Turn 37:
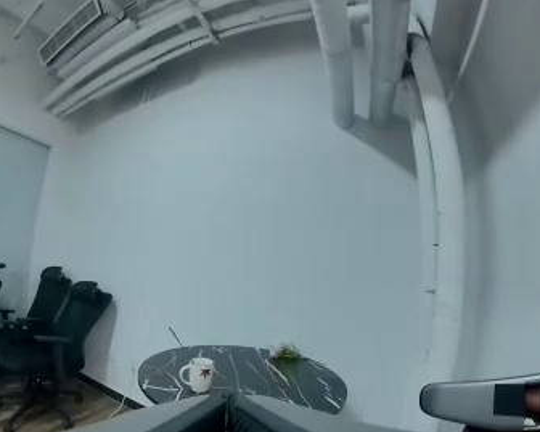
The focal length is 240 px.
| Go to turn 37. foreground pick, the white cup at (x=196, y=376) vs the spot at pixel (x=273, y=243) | the white cup at (x=196, y=376) |
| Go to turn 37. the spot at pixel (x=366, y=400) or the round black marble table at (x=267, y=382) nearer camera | the round black marble table at (x=267, y=382) |
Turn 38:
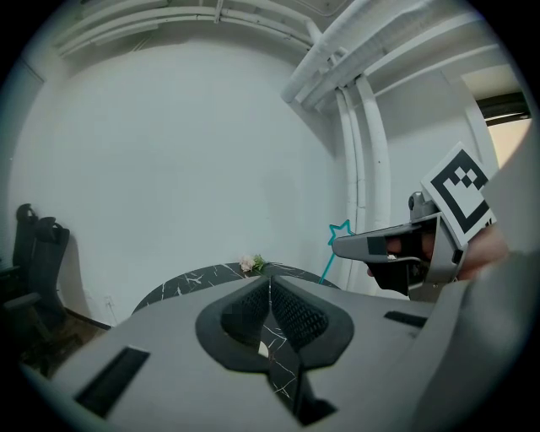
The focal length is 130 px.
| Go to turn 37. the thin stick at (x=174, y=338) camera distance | 1.40 m |
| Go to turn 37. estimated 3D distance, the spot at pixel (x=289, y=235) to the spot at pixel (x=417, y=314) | 0.80 m |
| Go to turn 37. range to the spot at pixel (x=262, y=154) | 1.62 m |
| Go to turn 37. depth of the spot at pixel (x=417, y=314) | 1.12 m |
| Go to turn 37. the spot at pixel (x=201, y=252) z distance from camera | 1.53 m |
